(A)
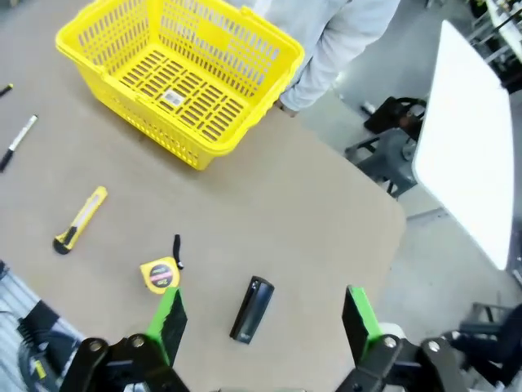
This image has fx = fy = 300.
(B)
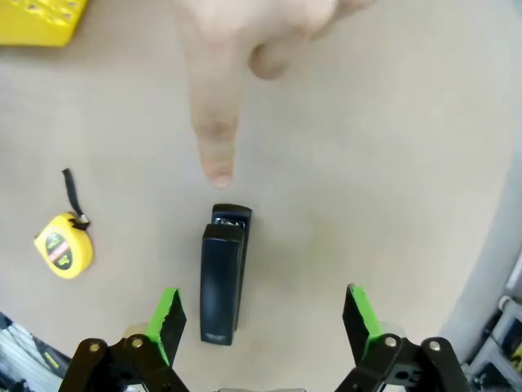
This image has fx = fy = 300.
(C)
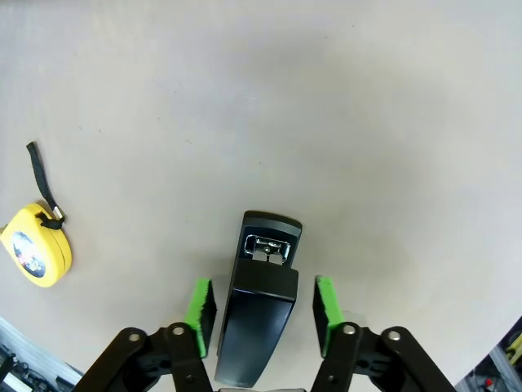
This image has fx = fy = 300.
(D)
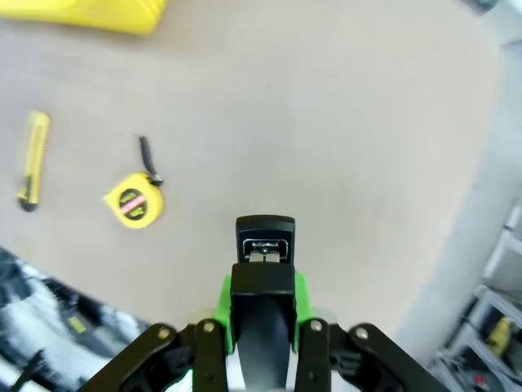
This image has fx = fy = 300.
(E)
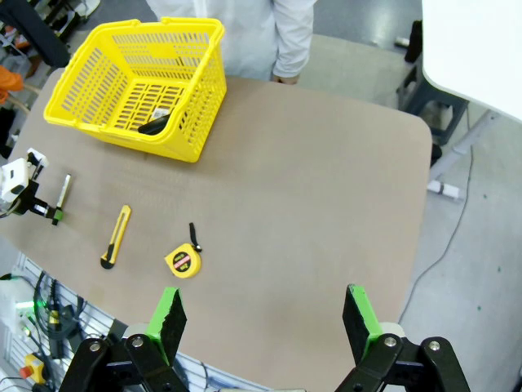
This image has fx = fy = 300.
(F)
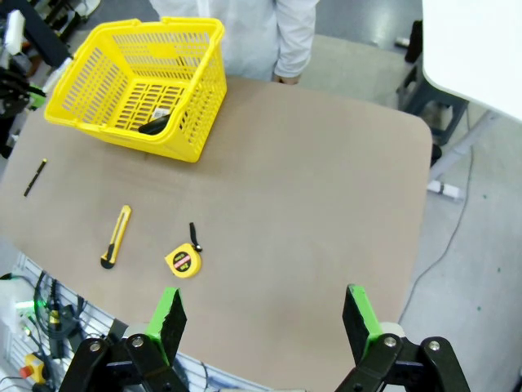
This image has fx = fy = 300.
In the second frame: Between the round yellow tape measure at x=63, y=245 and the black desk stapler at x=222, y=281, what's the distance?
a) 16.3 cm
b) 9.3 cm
a
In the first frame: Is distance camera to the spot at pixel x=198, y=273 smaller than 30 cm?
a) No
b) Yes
a
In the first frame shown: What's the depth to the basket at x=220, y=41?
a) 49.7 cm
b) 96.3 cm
a
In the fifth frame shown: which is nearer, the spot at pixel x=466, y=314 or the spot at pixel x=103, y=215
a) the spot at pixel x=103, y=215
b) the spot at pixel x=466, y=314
a
